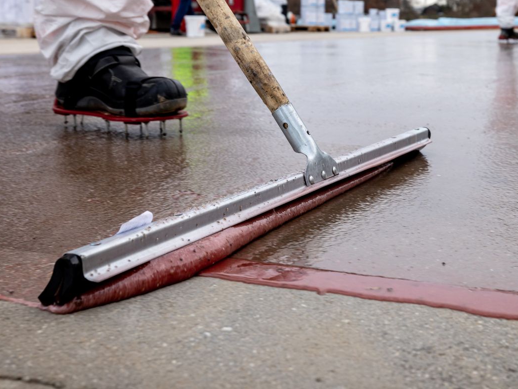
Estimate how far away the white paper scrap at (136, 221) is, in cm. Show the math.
Opposite edges: (115, 235), (153, 214)
Actual size: about 8.5 cm
Size in the image = sqrt((153 - 115)^2 + (235 - 214)^2) = 43 px
Focal length: about 700 px
Distance from the camera = focal length * actual size / size in the image = 700 * 8.5 / 43 = 138.4 cm
